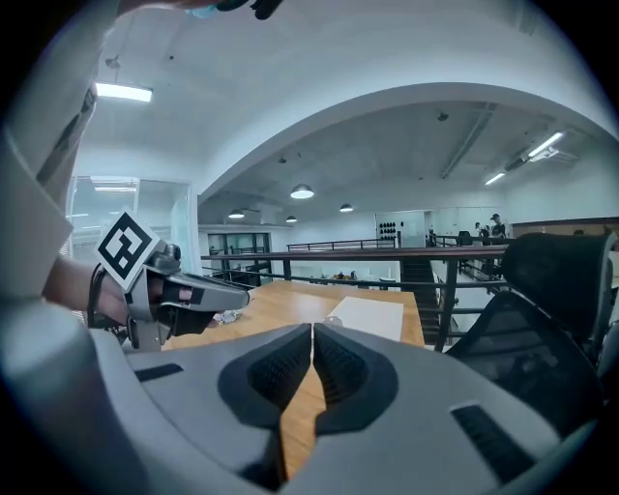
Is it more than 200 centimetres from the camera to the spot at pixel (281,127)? no
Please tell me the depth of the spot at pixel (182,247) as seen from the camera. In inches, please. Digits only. 93.0
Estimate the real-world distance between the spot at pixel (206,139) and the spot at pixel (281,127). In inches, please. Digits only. 93.8
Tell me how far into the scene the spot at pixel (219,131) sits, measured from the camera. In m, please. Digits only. 1.910
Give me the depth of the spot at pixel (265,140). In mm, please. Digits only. 1281
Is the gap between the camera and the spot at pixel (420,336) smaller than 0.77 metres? yes
